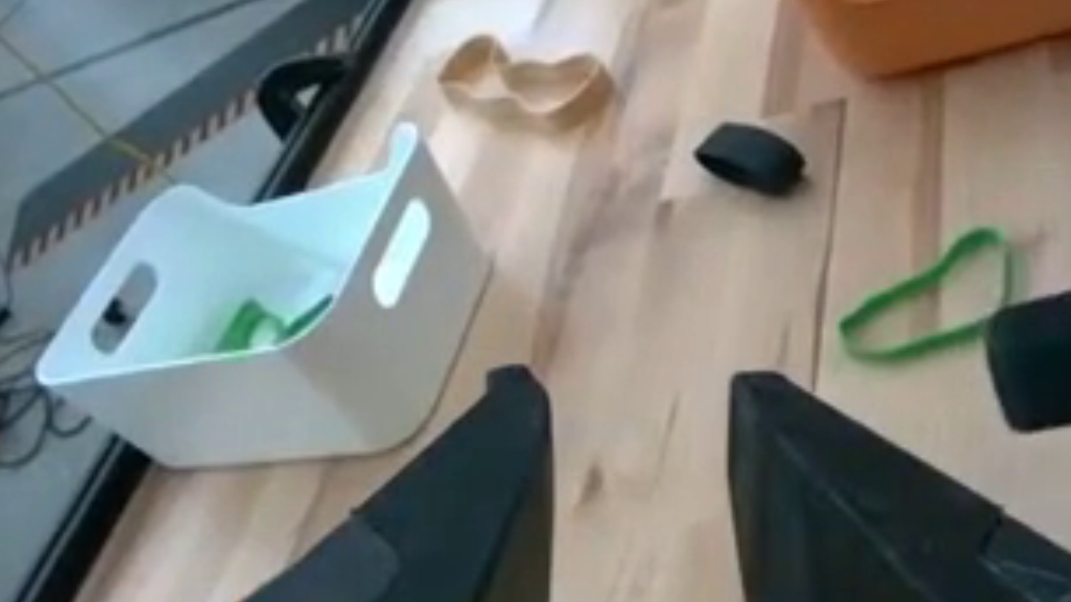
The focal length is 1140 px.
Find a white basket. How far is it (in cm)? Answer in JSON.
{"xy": [323, 386], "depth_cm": 46.9}
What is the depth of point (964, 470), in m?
0.353
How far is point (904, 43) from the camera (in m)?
0.484
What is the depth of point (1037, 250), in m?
0.398
